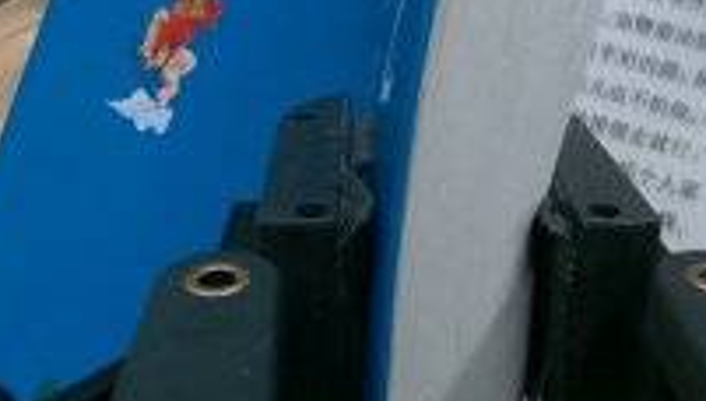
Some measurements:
The distance between the lens and the spot at (x=472, y=367) is 9 centimetres.
Between the spot at (x=454, y=89) and the spot at (x=637, y=325), the distance is 3 centimetres.
The distance from the camera to the spot at (x=637, y=325) is 8 centimetres.
The z-distance from the camera to the spot at (x=542, y=181) is 9 centimetres.
In this image, the depth of the spot at (x=345, y=219) is roughly 9 centimetres.
